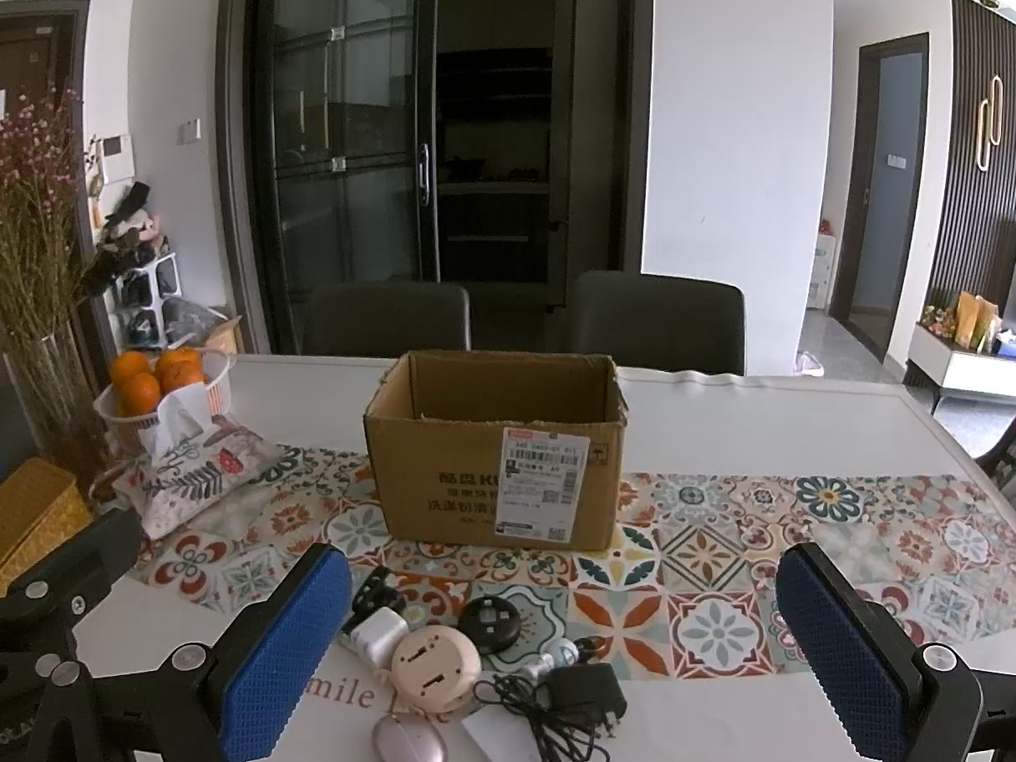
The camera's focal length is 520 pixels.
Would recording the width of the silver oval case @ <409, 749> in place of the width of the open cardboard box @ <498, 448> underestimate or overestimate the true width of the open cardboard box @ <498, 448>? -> Underestimate
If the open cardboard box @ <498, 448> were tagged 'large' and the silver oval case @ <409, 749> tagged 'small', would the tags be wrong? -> No
